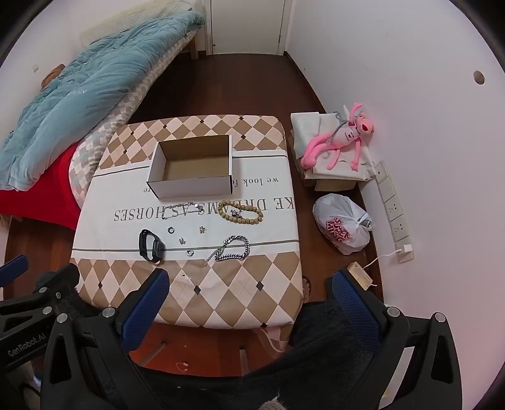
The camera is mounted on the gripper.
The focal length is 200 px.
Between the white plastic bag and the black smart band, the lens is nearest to the black smart band.
